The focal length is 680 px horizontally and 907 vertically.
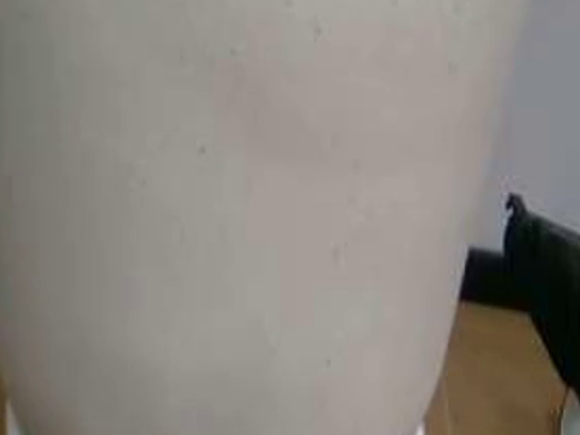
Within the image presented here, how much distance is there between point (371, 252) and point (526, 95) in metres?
0.559

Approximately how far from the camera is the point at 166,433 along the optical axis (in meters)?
0.417

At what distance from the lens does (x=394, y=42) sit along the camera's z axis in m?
0.346

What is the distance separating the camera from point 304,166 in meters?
0.354

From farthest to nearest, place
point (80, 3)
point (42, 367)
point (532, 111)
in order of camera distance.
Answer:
point (532, 111) → point (42, 367) → point (80, 3)

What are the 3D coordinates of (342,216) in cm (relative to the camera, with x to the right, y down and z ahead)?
(2.6, 0.0, 37.4)

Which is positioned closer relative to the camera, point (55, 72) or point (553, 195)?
point (55, 72)

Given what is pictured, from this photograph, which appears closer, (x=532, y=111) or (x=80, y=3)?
(x=80, y=3)

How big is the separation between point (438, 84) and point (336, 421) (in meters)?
0.169

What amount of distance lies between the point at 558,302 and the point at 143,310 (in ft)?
0.964

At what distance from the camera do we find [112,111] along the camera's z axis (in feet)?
1.107

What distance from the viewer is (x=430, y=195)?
405 millimetres

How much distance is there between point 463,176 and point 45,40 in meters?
0.247

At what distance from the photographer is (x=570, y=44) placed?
0.869 m

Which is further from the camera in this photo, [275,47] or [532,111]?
[532,111]

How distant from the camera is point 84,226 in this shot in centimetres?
37.0

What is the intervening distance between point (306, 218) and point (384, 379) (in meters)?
0.124

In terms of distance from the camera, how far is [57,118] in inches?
13.83

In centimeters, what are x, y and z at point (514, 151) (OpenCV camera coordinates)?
(26.8, -6.1, 91.3)

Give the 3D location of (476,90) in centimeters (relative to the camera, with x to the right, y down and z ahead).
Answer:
(9.8, -5.2, 39.8)

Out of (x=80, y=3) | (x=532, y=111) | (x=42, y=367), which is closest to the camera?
(x=80, y=3)

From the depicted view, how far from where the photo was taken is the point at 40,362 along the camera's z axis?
1.427ft

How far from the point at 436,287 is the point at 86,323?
0.718 ft
